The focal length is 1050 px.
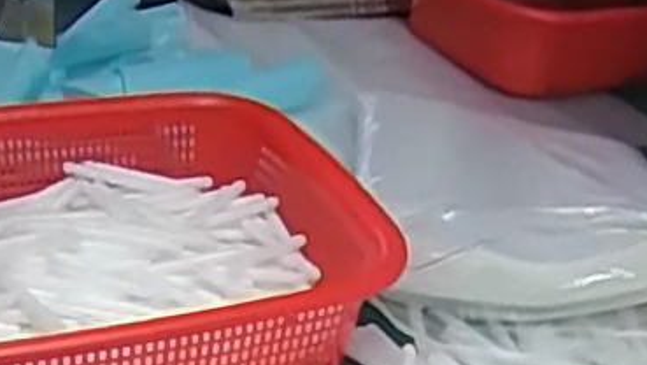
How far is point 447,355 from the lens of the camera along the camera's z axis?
498mm

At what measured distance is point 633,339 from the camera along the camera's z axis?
50.2 cm

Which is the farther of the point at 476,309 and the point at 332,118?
the point at 332,118

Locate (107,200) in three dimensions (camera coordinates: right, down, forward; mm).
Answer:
(-112, 9, 541)

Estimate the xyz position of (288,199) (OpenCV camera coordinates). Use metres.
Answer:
(-0.019, 0.009, 0.558)

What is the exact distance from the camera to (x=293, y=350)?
448 millimetres

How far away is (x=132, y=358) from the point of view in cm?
40.5

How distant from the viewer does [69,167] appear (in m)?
0.559

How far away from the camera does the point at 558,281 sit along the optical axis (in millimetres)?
529

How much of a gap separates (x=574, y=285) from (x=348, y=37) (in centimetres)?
39.1

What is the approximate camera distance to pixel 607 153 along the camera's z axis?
660mm

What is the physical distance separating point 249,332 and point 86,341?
74 mm

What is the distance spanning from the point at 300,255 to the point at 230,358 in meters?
0.099

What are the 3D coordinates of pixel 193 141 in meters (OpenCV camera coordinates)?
(-0.072, -0.023, 0.580)

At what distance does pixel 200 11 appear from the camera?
2.850 feet

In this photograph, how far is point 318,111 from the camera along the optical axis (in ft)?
2.451

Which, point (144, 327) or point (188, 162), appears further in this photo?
point (188, 162)

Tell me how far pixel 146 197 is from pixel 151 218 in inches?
1.04

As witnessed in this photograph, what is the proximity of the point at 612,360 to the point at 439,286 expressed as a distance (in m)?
0.086

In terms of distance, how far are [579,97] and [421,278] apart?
0.338 m

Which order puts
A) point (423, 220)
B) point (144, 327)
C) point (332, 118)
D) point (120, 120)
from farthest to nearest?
1. point (332, 118)
2. point (120, 120)
3. point (423, 220)
4. point (144, 327)

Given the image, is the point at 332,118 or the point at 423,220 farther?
the point at 332,118

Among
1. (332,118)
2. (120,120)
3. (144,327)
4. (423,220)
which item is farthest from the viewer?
(332,118)
